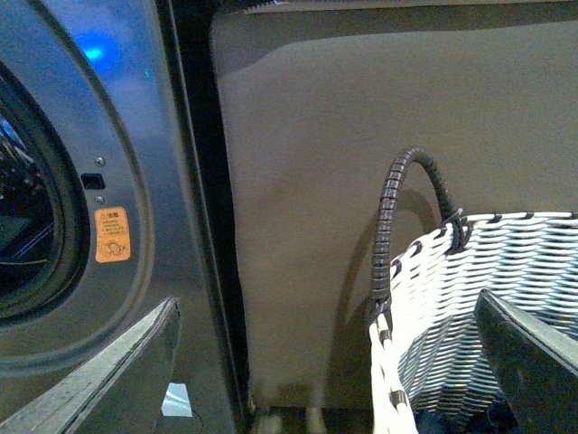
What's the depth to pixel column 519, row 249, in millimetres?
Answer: It's 356 millimetres away.
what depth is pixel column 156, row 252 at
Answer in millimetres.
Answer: About 362 millimetres from the camera.
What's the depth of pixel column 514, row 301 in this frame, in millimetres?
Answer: Maybe 396 millimetres.
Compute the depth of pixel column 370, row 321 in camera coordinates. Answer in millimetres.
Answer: Estimated at 223 millimetres.
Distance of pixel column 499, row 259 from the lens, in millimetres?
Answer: I'd say 361 millimetres.
